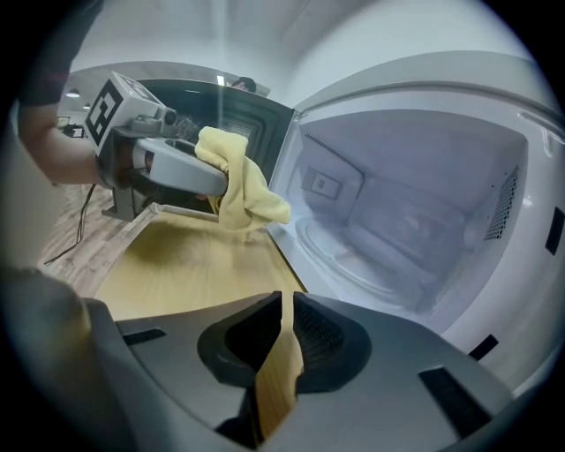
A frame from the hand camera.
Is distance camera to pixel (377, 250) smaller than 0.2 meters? No.
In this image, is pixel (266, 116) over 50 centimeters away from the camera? No.
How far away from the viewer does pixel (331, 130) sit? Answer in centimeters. Close to 17.7 centimeters.
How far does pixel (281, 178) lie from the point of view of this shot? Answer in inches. 9.8 inches, roughly.
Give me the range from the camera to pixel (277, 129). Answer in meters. The depth is 0.212 meters.
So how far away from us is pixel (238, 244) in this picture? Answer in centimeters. It's 21.8 centimeters away.
